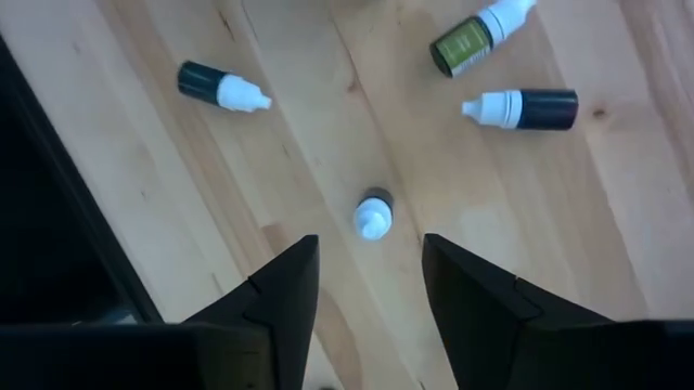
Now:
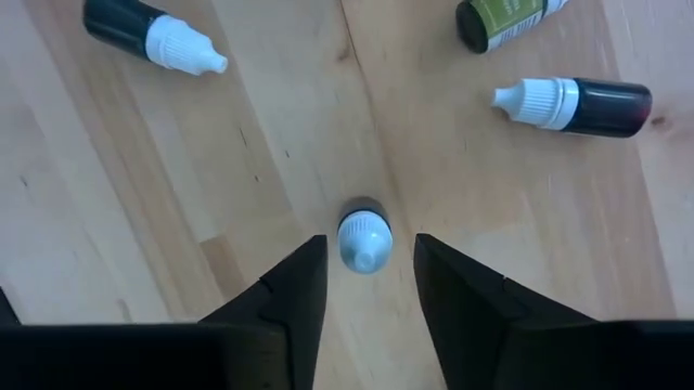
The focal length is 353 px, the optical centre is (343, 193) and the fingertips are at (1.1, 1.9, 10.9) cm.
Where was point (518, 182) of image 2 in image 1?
[491, 170]
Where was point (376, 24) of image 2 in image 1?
[374, 62]
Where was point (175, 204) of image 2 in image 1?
[242, 202]
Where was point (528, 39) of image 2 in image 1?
[488, 62]
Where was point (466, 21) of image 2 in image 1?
[437, 57]
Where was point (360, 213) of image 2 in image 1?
[369, 200]
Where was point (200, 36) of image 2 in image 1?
[252, 86]
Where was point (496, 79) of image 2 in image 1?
[466, 94]
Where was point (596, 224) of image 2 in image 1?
[557, 198]
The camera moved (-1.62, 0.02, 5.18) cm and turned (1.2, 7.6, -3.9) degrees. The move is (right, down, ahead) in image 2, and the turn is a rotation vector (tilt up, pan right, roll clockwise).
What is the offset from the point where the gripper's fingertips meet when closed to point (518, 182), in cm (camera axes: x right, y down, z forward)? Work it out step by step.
In image 1: (491, 170)
Lens distortion: small
With the camera's turn undone = (491, 170) rotated by (-1.2, -7.6, 3.9) degrees = (439, 186)
Disparity in x = 439 - 518 = -79 px
Pixels from centre = 439 - 343 = 96 px
Depth = (focal length * move right - pixels from centre * move ahead) / disparity = (353 * (-1.62) - 96 * 5.18) / (-79) = (-571.86 - 497.28) / (-79) = -1069.14 / (-79) = 13.5 cm
Right of the camera = (x - centre x) * depth / focal length = (518 - 343) * 13.5 / 353 = 6.7 cm
Down from the camera = (y - centre y) * depth / focal length = (182 - 193) * 13.5 / 353 = -0.4 cm
From the fingertips = (right, down, depth) - fingertips = (6.7, -0.4, 13.5) - (1.1, 1.9, 10.9) = (5.6, -2.3, 2.6) cm
Between the fingers? no
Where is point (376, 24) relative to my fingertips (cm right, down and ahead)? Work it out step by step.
In image 1: (374, 62)
Lens distortion: small
With the camera's turn undone = (374, 62) rotated by (-1.2, -7.6, 3.9) degrees = (336, 72)
Disparity in y = 72 - 24 = 48 px
Pixels from centre = 72 - 193 = -121 px
Depth = (focal length * move down - pixels from centre * move ahead) / disparity = (353 * 0.02 - (-121) * 5.18) / 48 = (7.06 - (-626.78)) / 48 = 633.84 / 48 = 13.2 cm
Right of the camera = (x - centre x) * depth / focal length = (376 - 343) * 13.2 / 353 = 1.2 cm
Down from the camera = (y - centre y) * depth / focal length = (24 - 193) * 13.2 / 353 = -6.3 cm
From the fingertips = (right, down, depth) - fingertips = (1.2, -6.3, 13.2) - (1.1, 1.9, 10.9) = (0.1, -8.2, 2.3) cm
Between the fingers? no
